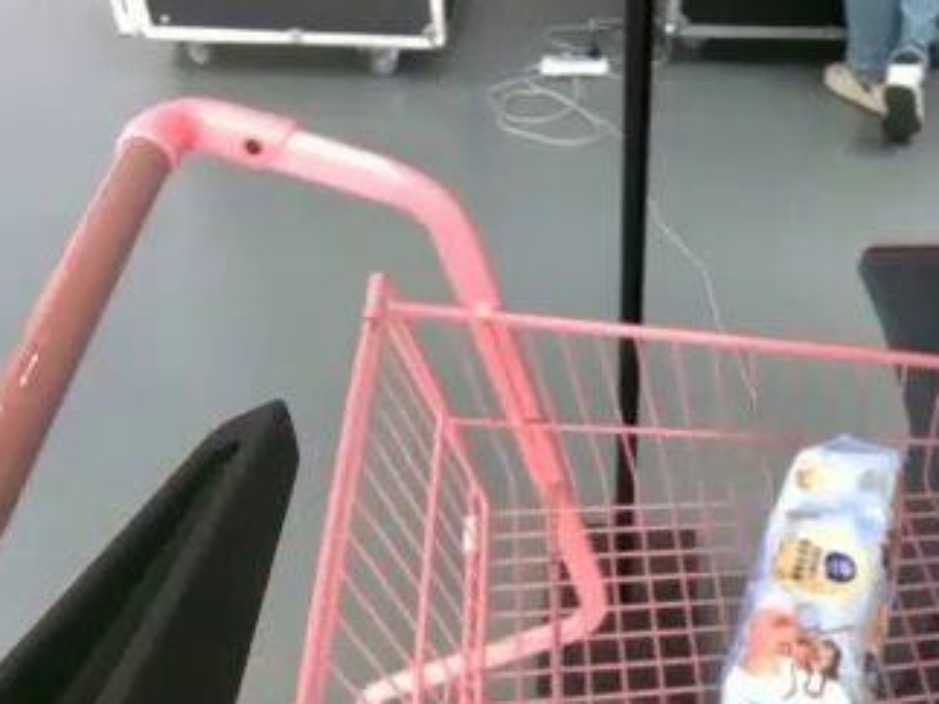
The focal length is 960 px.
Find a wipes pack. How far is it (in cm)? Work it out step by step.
Position in the image: (803, 676)
Endpoints: (742, 602), (883, 638)
Size in pixels = √((883 - 742)² + (638 - 602)²) = 146 px
Physical size ≈ 8.3 cm
Distance = focal length · physical size / size in pixels = 960 · 8.3 / 146 = 54.6 cm
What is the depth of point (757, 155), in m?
2.064
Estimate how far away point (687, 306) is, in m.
1.742
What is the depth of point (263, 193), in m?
1.959
